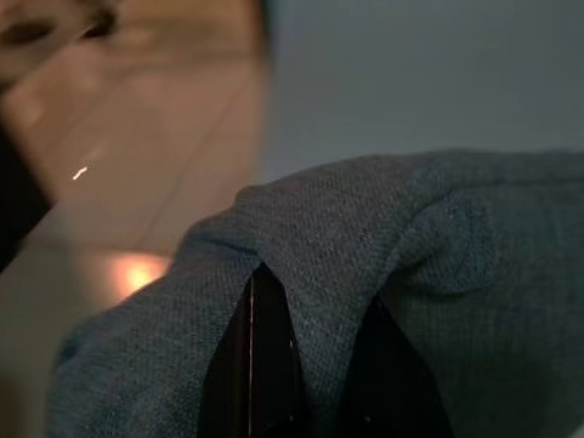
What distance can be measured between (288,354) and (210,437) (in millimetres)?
16

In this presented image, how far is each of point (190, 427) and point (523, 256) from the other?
0.080 metres

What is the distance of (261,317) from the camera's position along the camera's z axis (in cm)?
8.1

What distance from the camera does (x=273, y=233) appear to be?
99 millimetres

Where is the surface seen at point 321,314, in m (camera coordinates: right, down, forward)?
(0.005, 0.015, 0.079)

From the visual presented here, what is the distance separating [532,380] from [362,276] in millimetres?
65

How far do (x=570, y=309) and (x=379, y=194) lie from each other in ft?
0.194

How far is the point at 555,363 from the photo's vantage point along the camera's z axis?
0.121 meters

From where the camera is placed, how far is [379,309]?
82 millimetres

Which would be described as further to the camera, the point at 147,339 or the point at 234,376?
the point at 147,339

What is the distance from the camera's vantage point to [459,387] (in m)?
0.116

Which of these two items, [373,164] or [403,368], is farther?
[373,164]

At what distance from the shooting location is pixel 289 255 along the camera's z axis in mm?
91

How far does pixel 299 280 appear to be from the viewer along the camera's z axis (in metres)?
0.085

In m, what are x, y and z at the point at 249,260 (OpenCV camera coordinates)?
(-0.009, 0.009, 0.110)

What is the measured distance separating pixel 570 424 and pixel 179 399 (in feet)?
0.330

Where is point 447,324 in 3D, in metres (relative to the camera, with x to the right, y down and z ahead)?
(0.034, 0.023, 0.111)

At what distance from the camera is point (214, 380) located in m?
0.076

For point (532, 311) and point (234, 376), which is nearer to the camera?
point (234, 376)

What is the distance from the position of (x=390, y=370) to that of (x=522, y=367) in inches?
2.36

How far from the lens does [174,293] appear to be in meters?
0.115
